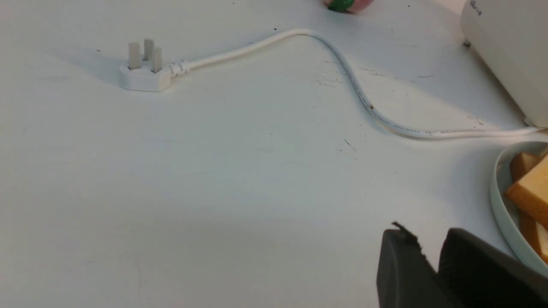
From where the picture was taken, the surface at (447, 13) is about 615 mm away.
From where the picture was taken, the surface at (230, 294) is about 199 mm away.
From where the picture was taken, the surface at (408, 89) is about 403 mm away.
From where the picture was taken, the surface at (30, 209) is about 203 mm away.
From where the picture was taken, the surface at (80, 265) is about 189 mm away.
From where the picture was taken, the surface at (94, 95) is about 276 mm away.
